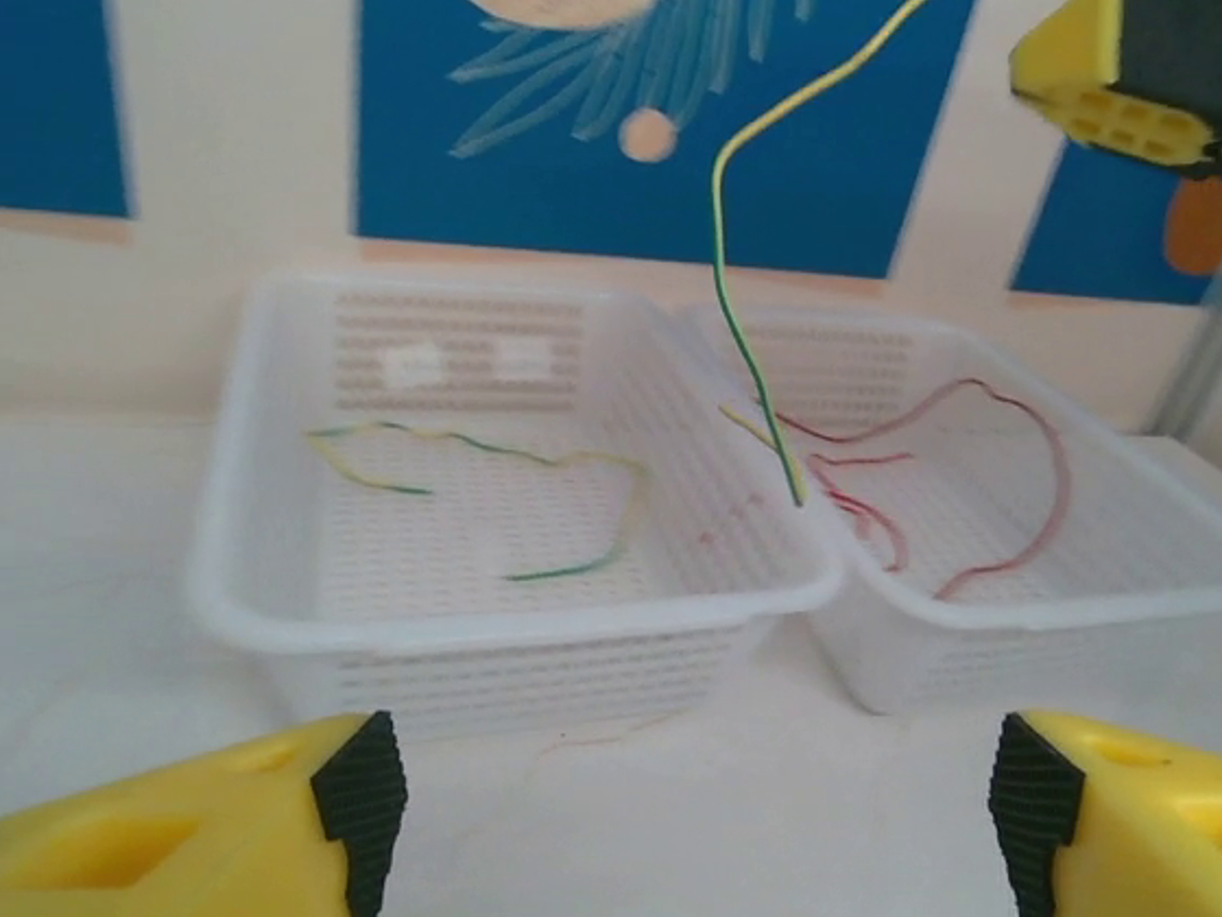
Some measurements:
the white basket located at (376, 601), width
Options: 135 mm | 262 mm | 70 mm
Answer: 262 mm
